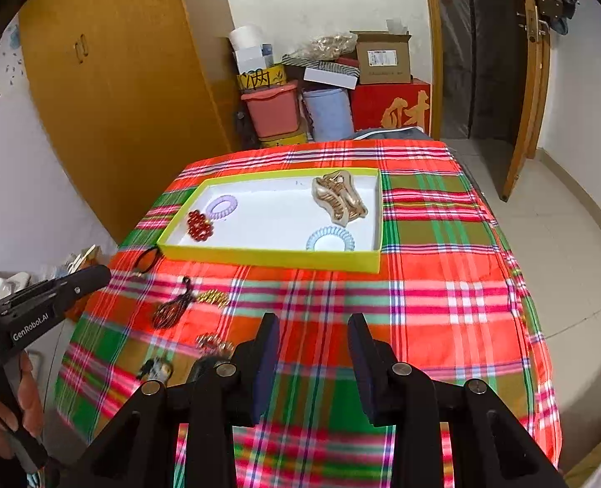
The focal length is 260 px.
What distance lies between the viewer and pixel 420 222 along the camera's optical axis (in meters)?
0.285

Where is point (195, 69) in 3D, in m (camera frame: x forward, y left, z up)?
(0.593, 0.320, 0.530)

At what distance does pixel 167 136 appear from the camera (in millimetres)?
742

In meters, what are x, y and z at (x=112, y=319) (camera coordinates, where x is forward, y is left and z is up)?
(0.272, 0.262, -0.099)

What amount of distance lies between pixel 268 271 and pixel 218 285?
0.059m

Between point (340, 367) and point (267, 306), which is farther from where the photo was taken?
point (267, 306)

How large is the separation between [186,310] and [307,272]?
144 mm

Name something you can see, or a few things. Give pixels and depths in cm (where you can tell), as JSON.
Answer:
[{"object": "gold chain", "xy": [213, 297]}, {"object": "tray", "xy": [272, 257], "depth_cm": 26.5}]

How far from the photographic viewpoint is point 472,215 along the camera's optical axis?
0.897 ft

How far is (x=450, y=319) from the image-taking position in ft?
0.640

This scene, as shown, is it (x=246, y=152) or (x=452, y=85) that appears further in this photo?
(x=452, y=85)

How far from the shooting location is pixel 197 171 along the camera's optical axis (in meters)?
0.518

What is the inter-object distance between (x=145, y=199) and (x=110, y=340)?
844 millimetres

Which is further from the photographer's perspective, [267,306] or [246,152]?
[246,152]

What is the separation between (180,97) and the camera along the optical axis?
65.1 cm

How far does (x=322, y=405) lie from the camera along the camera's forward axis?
0.170 m

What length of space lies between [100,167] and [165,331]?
37.91 inches

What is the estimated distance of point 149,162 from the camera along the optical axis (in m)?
0.803
